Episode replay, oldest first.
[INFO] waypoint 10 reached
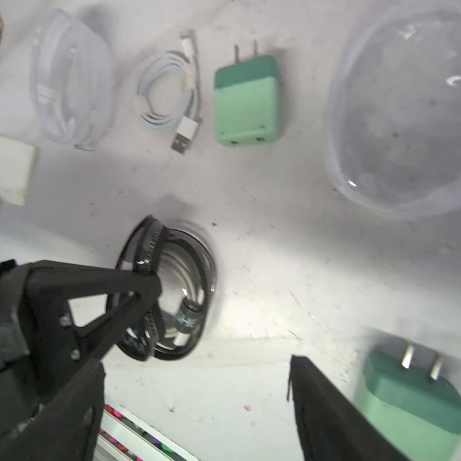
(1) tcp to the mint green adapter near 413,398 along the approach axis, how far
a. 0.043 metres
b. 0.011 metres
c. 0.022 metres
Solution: c
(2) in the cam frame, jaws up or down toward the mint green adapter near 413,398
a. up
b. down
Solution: b
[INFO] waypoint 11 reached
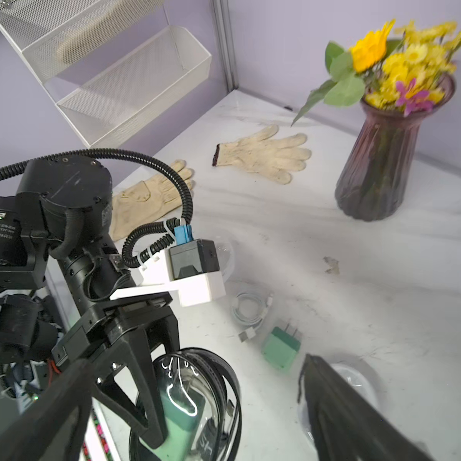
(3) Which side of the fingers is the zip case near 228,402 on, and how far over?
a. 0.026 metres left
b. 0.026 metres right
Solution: b
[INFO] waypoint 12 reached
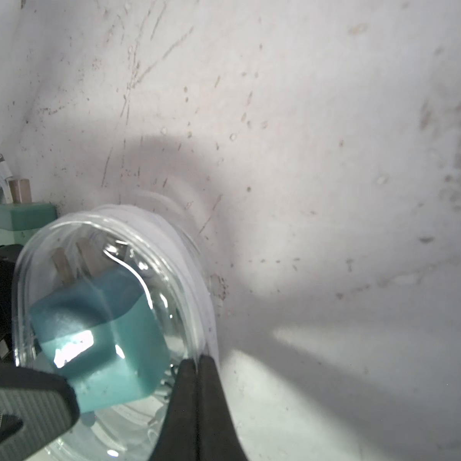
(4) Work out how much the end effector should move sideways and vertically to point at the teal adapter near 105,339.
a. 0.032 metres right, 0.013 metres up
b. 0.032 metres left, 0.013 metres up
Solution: b
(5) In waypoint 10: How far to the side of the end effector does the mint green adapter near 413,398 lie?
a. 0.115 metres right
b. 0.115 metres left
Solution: a
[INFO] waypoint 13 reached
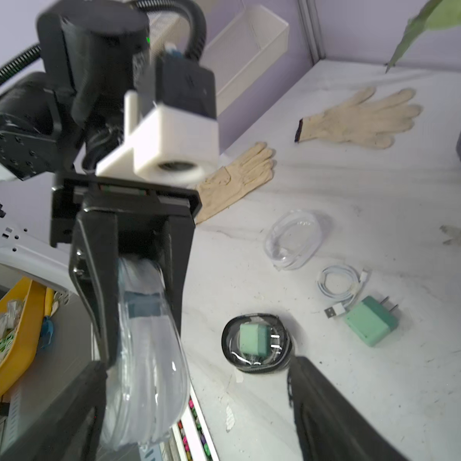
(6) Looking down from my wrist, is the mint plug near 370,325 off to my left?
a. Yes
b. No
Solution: b
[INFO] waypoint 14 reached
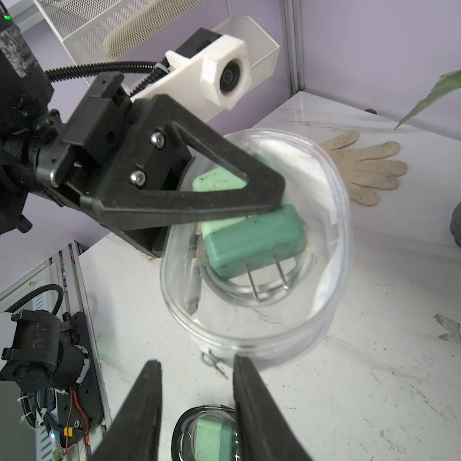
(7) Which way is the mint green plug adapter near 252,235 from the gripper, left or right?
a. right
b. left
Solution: a
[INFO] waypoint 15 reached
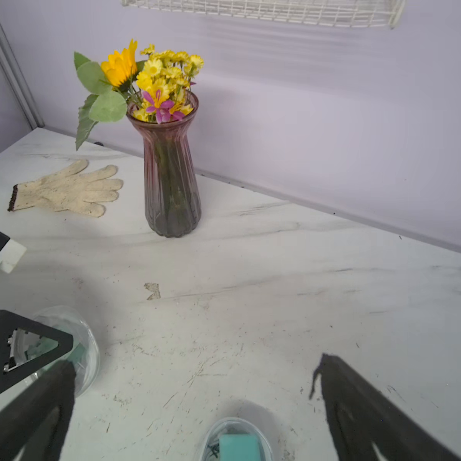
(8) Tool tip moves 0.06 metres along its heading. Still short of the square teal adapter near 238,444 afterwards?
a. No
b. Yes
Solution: b
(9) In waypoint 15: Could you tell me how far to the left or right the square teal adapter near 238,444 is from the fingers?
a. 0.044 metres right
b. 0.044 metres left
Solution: a
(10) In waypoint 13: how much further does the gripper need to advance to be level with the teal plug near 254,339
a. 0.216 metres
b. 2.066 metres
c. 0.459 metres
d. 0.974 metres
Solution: a
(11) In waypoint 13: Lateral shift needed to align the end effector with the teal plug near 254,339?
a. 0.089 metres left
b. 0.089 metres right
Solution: b
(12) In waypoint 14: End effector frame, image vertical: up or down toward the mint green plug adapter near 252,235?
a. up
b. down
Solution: a
